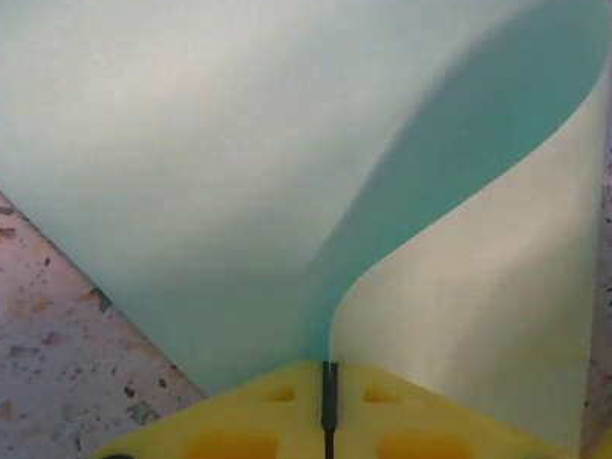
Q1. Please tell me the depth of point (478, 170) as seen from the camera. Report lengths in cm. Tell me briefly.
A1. Estimated at 10.6 cm.

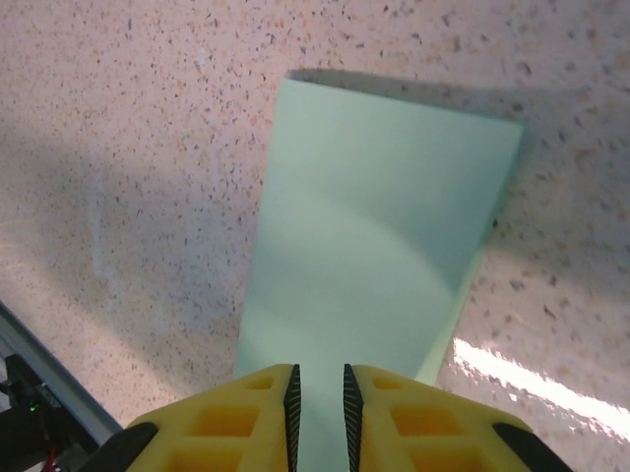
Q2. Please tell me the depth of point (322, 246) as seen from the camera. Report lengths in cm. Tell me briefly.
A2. Estimated at 16.3 cm.

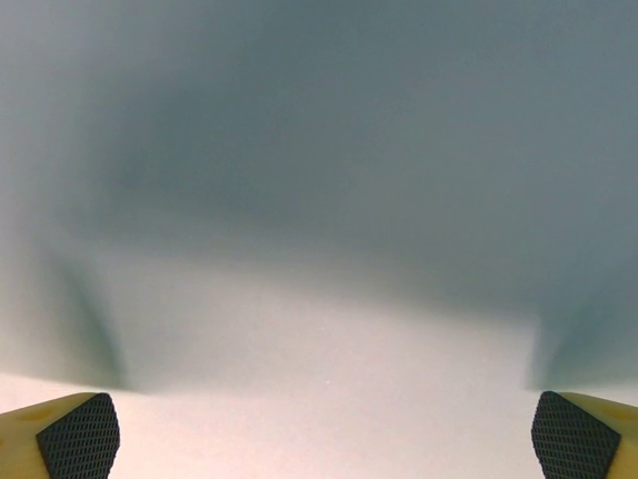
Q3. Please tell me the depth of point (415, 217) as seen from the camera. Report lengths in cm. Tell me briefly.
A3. Estimated at 8.4 cm.

